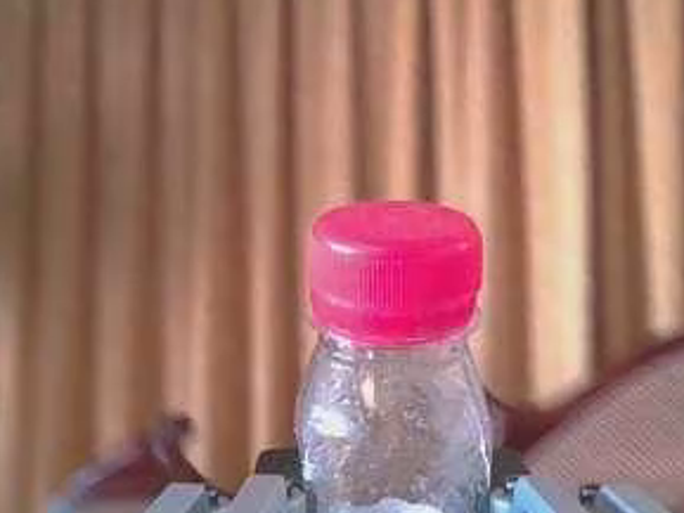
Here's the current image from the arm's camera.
- sensor-to-spot at pixel x=630, y=169 distance: 2.2 m
- the spot at pixel x=43, y=377 z-depth: 2.4 m
- the spot at pixel x=275, y=282 z distance from camera: 2.3 m
- the spot at pixel x=630, y=169 to the spot at pixel x=86, y=327 straight line: 1.4 m
